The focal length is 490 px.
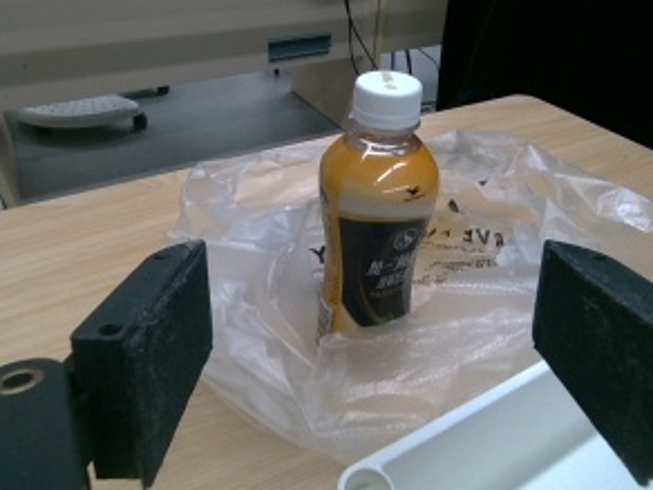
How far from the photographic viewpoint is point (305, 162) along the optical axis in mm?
332

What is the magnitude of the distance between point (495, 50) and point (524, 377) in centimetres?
142.9

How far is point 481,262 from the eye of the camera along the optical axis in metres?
0.364

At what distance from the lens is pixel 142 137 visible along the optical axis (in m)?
1.774

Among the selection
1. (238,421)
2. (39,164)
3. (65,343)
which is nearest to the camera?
(238,421)

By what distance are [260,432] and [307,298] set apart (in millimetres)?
76

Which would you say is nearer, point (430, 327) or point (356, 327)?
point (430, 327)

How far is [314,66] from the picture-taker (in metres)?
1.946

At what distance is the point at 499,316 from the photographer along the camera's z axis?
0.656 feet

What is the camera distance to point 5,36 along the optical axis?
1115 mm

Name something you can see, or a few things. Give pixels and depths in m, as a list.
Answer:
- bottle [381,211]: 0.220 m

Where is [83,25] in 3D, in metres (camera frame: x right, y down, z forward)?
(-0.597, -0.540, 1.182)

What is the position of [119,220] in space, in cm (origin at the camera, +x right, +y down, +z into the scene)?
(-17.2, -2.0, 40.2)

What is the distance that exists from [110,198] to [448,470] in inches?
14.09

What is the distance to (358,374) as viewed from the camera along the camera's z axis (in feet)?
0.634

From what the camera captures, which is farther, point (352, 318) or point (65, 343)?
point (65, 343)

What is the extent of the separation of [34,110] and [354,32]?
1.112m

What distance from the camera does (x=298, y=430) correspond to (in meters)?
0.178
